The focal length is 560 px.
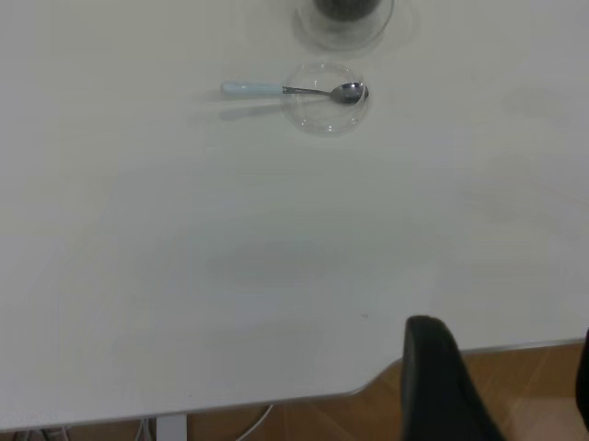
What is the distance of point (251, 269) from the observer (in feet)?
1.623

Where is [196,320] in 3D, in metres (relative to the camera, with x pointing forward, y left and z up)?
(0.474, 0.087, -0.078)

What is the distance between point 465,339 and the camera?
475 millimetres

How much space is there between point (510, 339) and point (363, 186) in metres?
0.186

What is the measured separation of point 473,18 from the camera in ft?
2.055

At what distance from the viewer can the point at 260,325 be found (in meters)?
0.474

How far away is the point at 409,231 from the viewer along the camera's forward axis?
515 millimetres

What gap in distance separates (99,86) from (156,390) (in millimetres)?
310

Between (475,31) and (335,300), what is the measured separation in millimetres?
347

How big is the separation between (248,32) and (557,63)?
328 millimetres

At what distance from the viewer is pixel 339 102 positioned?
0.573 metres

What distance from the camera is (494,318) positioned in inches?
19.01

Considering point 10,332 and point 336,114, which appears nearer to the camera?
point 10,332

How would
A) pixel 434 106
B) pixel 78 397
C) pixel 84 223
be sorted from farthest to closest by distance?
pixel 434 106 → pixel 84 223 → pixel 78 397

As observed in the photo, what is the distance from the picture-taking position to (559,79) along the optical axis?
0.593 metres

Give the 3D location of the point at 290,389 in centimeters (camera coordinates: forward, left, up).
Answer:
(45.3, 0.8, -13.0)

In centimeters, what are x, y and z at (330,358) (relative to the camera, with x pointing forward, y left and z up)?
(46.4, -2.5, -10.9)

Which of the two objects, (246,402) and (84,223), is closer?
(246,402)

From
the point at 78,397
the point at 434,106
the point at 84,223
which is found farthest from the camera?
the point at 434,106

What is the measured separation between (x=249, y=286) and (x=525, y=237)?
0.254 m

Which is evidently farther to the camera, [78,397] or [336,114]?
[336,114]

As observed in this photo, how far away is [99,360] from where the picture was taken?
45.8 cm

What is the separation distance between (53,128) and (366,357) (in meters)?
0.366
